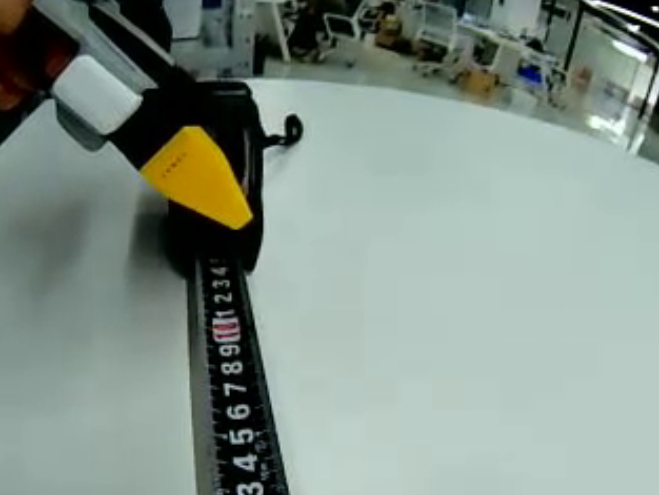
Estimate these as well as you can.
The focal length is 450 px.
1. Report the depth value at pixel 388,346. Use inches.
7.9 in.
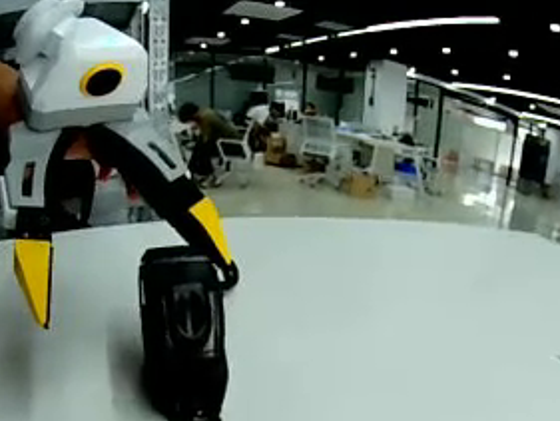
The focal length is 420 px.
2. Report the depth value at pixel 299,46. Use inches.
227.1 in.
